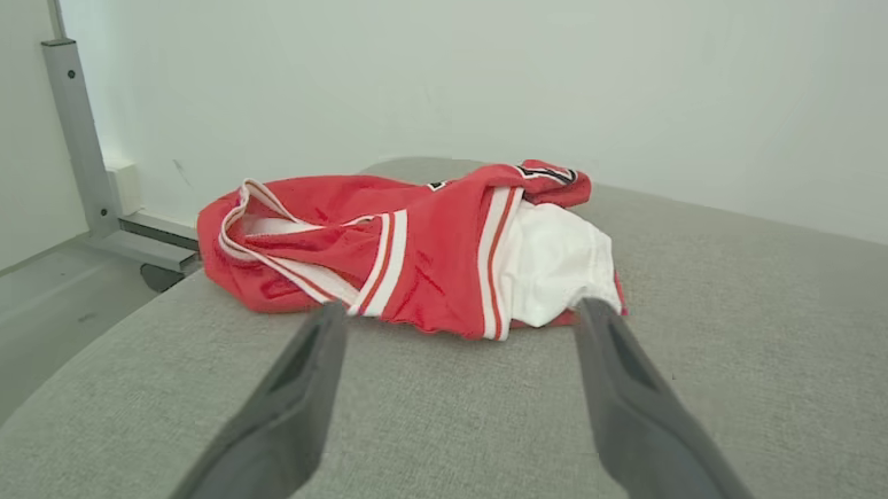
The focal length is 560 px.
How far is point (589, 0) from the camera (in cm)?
62.6
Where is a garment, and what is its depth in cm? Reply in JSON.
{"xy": [465, 257], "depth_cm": 30.0}
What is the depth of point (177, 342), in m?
0.311
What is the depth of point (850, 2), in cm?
54.9
